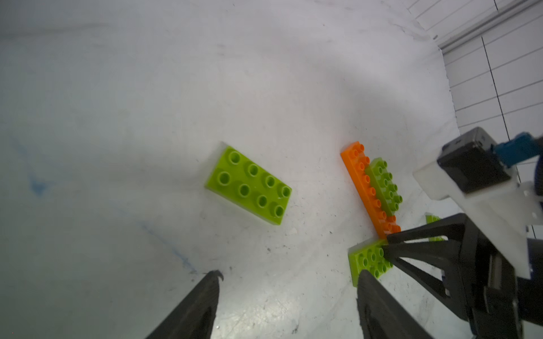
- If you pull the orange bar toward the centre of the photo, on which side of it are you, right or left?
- Left
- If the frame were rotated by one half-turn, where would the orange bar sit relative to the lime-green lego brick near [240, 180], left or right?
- Left
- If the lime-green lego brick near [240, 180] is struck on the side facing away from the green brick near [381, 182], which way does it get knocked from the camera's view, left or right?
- Right
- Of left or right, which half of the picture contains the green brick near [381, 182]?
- Right
